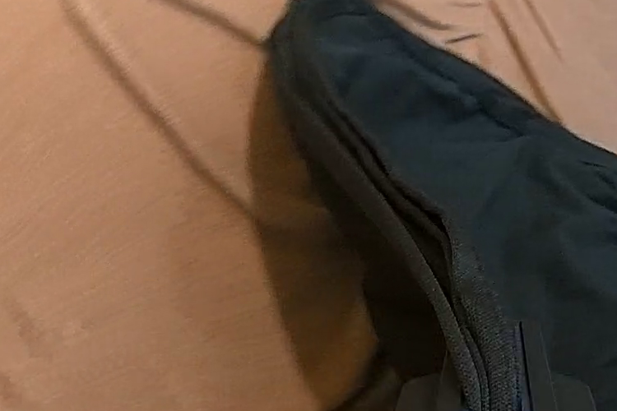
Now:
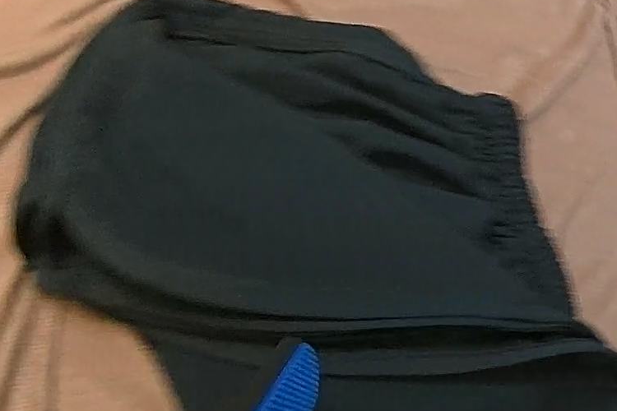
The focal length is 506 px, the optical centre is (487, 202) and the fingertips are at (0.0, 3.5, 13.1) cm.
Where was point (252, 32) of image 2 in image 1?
[553, 136]
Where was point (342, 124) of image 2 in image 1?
[610, 215]
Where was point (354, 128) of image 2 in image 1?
[616, 220]
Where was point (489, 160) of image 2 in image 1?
out of view
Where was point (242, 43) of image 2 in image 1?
[555, 143]
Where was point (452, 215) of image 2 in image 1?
out of view
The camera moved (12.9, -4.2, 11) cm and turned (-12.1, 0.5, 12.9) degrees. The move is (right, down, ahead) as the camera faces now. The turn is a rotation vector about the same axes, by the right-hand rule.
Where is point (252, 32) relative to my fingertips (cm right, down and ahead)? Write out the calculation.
In image 1: (553, 136)
Lens distortion: too large to triangulate
Depth by eye ≈ 19.3 cm
Right of the camera ≈ -10.2 cm
Down from the camera ≈ -7.3 cm
Offset = (right, down, depth) − fingertips = (-10.2, -7.3, 19.3) − (0.0, 3.5, 13.1) = (-10.2, -10.8, 6.2) cm
Is that point where the fingertips would close? no
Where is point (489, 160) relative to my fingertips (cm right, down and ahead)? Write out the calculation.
In image 1: out of view, so can't triangulate
Depth by eye ≈ 23.6 cm
Right of the camera = (x − centre x) × depth ÷ focal length = (489 − 487) × 23.6 ÷ 506 = 0.1 cm
Down from the camera = (y − centre y) × depth ÷ focal length = (160 − 202) × 23.6 ÷ 506 = -2.0 cm
Offset = (right, down, depth) − fingertips = (0.1, -2.0, 23.6) − (0.0, 3.5, 13.1) = (0.1, -5.5, 10.5) cm
Is that point where the fingertips would close? no
